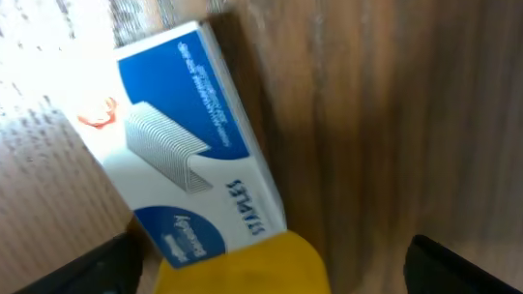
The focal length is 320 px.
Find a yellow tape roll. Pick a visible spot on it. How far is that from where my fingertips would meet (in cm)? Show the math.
Where the fingertips would meet: pixel (266, 251), depth: about 9.5 cm
Yellow tape roll: pixel (273, 272), depth: about 8.1 cm
Ahead = object depth - fingertip depth = 8.1 - 9.5 = -1.4 cm
Right of the fingertips: about 0.2 cm
Down from the fingertips: about 0.0 cm
Straight-line distance = sqrt(ahead^2 + right^2 + down^2) = sqrt((-1.4)^2 + 0.2^2 + 0.0^2) = 1.4 cm
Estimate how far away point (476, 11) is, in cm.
7.0
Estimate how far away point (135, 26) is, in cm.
6.8
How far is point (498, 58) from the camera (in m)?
0.07
